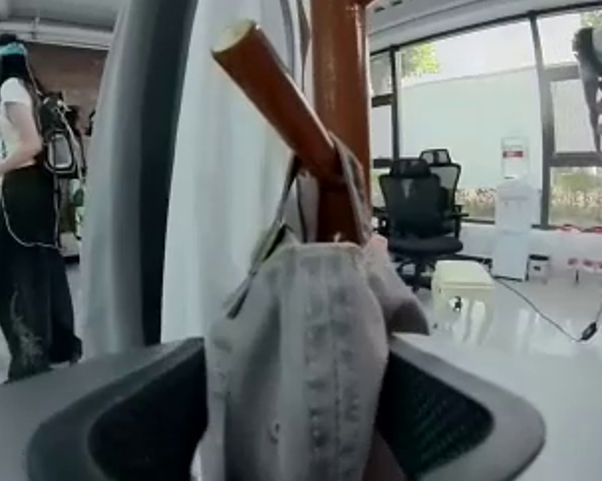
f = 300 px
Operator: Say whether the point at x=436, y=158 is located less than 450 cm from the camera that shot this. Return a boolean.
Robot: True
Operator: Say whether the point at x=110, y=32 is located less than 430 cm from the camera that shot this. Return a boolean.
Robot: True
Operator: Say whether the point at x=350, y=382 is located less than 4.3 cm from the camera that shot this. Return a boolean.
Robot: False
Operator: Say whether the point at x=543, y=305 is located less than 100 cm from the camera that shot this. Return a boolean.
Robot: False
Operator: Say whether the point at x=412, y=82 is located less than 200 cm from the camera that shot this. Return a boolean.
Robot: False
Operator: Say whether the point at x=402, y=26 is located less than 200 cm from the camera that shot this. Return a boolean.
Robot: False
